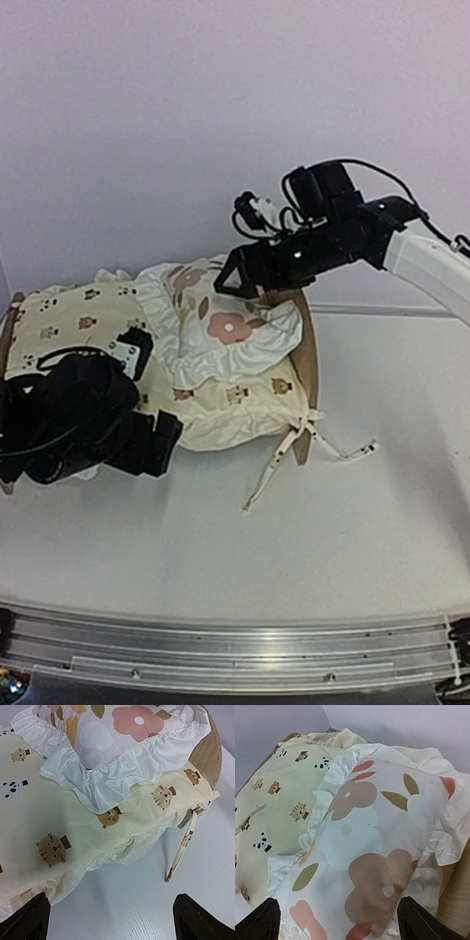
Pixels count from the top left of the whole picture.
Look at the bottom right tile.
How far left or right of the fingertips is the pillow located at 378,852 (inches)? Roughly 1.2 in to the right.
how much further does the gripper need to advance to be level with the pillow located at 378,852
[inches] Roughly 1.8 in.
